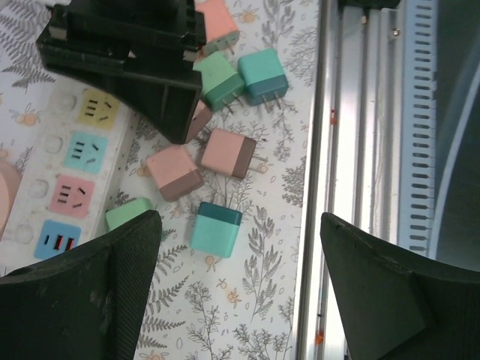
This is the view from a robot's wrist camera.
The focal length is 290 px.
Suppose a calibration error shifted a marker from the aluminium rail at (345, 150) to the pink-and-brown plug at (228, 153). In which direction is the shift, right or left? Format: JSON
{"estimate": "left"}
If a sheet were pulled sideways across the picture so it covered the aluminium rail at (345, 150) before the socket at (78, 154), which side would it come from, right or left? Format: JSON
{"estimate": "right"}
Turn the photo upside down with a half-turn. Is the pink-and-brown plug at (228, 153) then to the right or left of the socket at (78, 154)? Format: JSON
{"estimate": "left"}
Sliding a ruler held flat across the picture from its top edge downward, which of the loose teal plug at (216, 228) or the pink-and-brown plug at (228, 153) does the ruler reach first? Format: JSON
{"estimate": "the pink-and-brown plug"}
